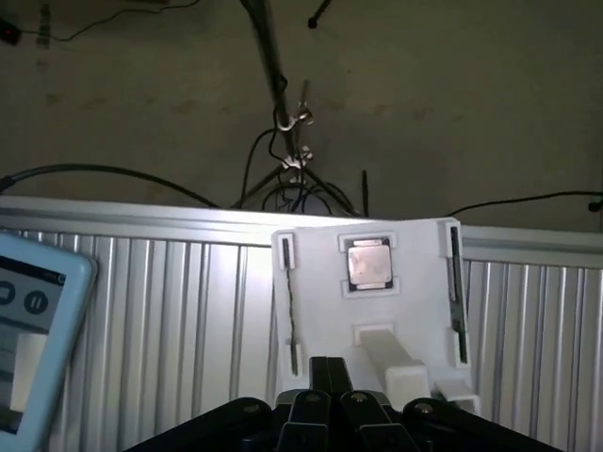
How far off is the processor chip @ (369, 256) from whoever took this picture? 0.373 metres from the camera.
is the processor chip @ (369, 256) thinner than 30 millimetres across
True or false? false
